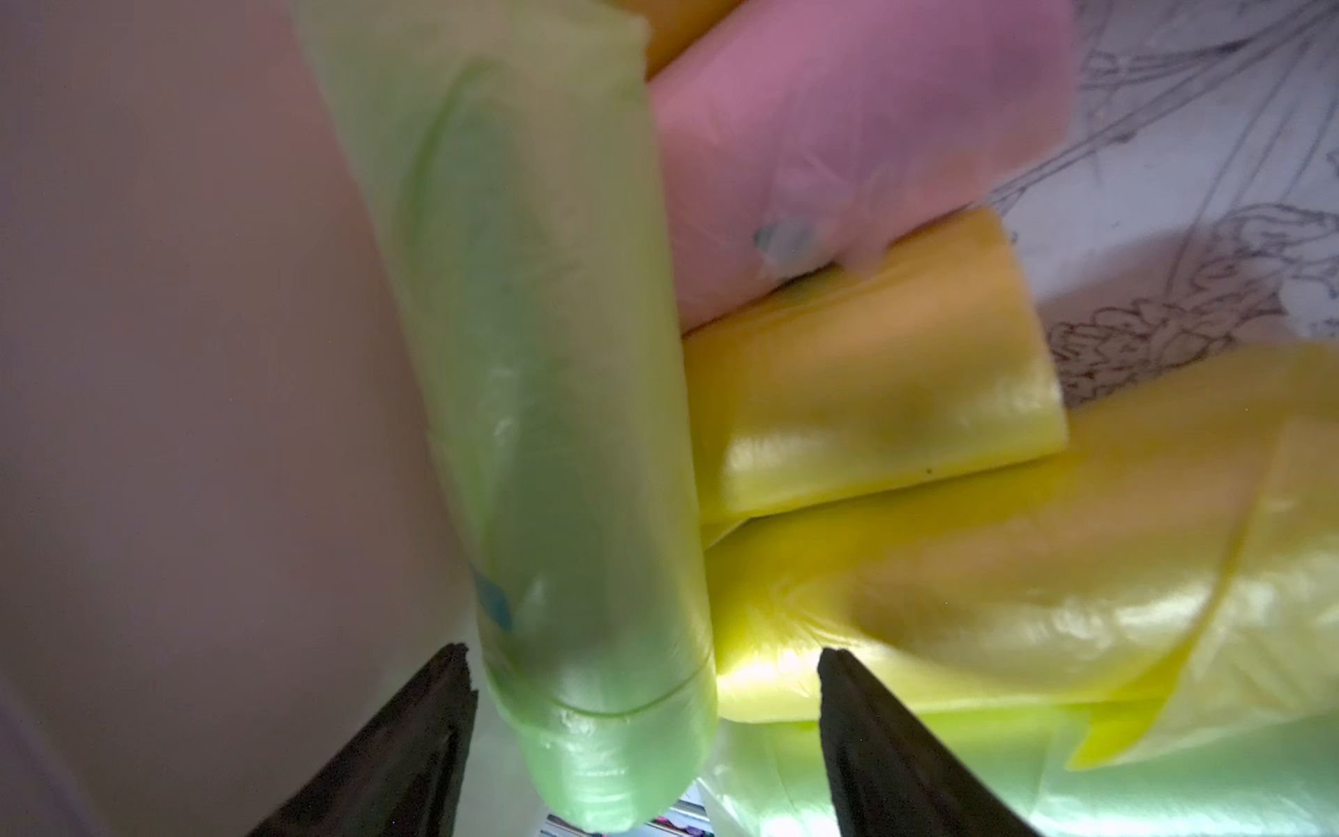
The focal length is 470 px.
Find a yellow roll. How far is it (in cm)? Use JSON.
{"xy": [869, 363], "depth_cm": 8.8}
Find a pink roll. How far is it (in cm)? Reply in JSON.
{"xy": [834, 145], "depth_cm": 7.8}
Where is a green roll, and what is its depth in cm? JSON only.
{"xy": [551, 405], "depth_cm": 7.0}
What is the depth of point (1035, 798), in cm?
10.0
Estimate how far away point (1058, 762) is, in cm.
9.6
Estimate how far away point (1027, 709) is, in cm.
9.4
